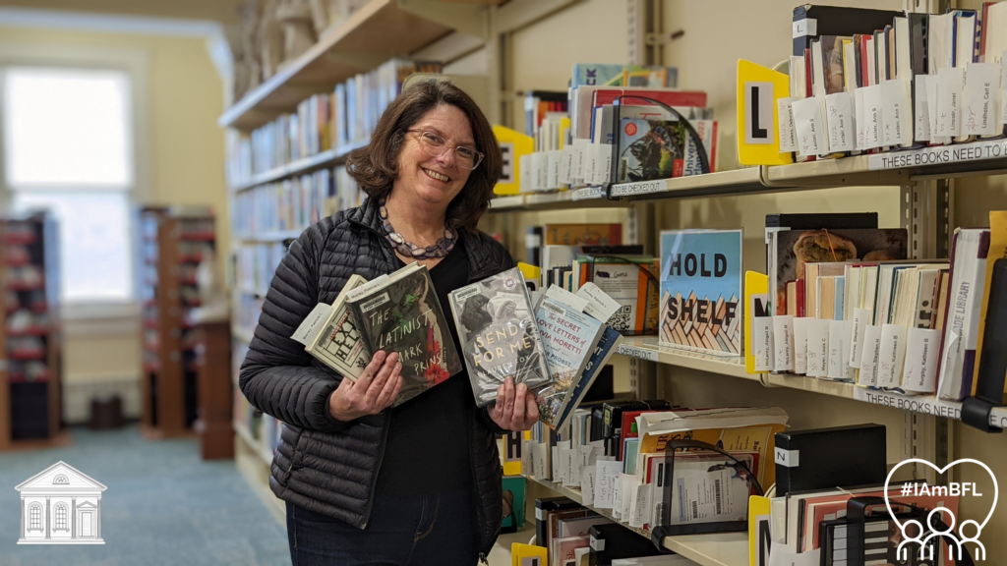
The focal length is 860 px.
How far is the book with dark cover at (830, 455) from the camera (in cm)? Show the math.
Edge pixels: (774, 464), (886, 454)
Physical size ≈ 21.6 cm
Size in the image = √((886 - 774)² + (464 - 454)²) = 112 px
Depth = focal length × physical size / size in the image = 860 × 21.6 / 112 = 165.9 cm
